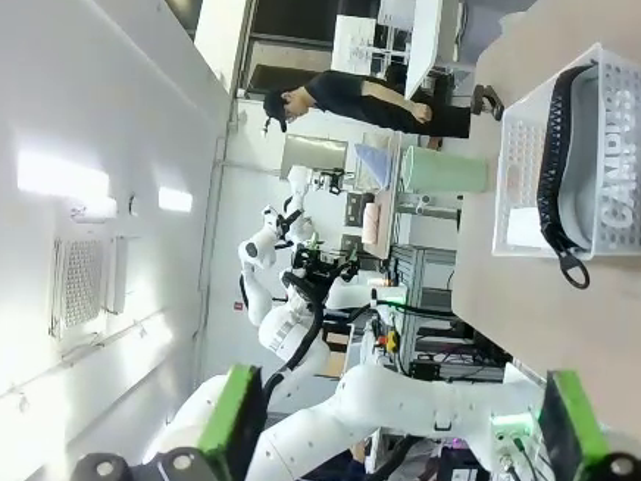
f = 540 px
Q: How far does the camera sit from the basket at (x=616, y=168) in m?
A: Around 0.51m
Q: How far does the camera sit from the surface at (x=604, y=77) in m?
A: Around 0.50m
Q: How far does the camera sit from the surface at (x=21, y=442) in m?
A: Around 3.00m
